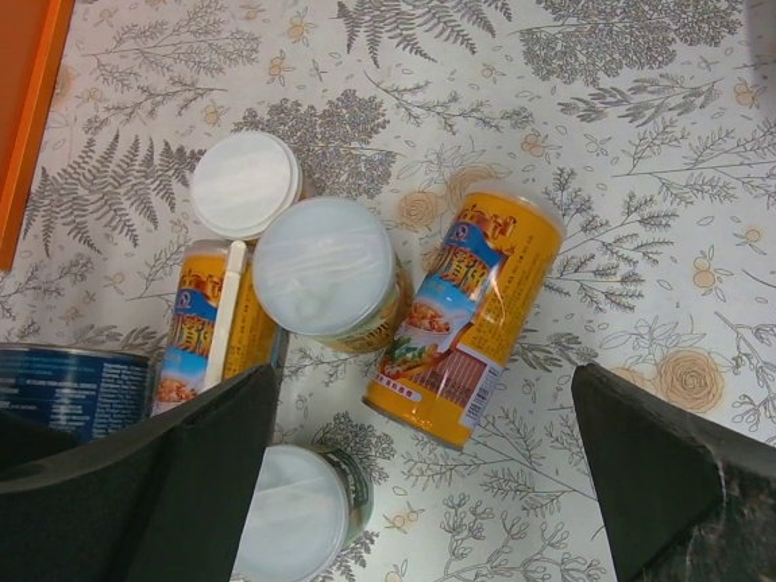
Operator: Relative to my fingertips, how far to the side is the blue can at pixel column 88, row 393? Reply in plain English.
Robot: 18.7 centimetres left to line up with the blue can at pixel column 88, row 393.
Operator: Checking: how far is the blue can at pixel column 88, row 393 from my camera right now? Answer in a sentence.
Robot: It's roughly 28.9 centimetres from the lens.
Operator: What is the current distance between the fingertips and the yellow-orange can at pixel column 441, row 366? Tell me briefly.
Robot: 12.7 centimetres from the fingertips.
